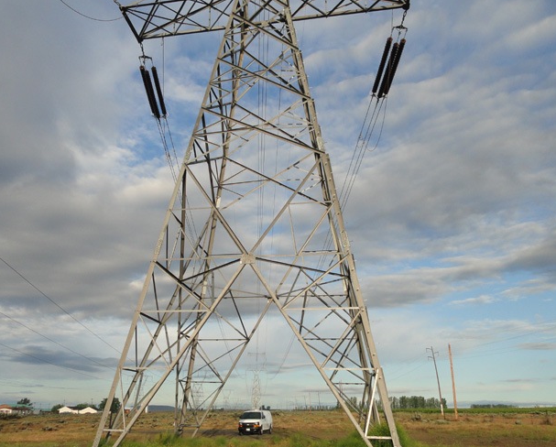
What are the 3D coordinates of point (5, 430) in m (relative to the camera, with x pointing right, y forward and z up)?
(-24.43, 40.81, -18.54)

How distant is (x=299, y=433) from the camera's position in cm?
2695

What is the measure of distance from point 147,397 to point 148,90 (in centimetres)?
1262

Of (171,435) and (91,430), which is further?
(91,430)

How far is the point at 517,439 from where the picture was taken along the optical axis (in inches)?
1020

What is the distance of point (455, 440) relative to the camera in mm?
25253

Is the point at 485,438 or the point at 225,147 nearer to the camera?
the point at 225,147

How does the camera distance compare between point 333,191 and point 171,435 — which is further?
point 171,435

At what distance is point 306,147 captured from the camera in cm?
1713

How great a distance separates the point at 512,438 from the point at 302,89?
24009 millimetres

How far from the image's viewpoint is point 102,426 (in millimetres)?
15351

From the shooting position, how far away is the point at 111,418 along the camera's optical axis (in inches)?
686

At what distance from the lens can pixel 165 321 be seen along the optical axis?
1710 cm

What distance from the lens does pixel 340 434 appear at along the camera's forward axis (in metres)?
29.6

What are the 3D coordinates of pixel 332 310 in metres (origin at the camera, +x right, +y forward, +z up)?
(1.92, 15.59, -3.01)

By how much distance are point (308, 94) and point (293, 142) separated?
2.24 meters

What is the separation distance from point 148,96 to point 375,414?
1633 centimetres

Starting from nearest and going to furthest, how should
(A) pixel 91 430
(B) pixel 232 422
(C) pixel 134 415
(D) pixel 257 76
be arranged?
(C) pixel 134 415 < (D) pixel 257 76 < (A) pixel 91 430 < (B) pixel 232 422

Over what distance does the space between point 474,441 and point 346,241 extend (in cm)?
1636

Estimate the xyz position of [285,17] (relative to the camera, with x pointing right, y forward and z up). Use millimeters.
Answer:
(333, 19722, 9183)

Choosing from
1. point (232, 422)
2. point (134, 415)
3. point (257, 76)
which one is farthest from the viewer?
point (232, 422)

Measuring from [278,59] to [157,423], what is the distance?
43.7m

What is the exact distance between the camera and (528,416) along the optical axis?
64.1 meters
